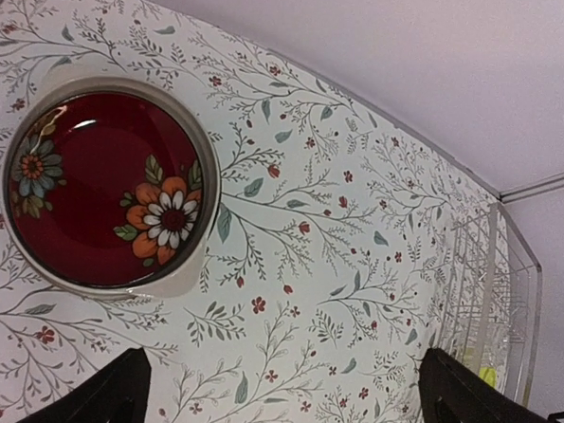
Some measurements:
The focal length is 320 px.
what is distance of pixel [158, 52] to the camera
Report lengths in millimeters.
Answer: 320 mm
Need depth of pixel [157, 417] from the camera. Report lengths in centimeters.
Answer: 24.1 cm
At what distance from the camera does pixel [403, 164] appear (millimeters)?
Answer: 509 mm
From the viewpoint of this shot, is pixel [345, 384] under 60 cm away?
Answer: Yes
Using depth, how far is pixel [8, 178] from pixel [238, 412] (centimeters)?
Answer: 29.4 cm
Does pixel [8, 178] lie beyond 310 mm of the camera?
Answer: No
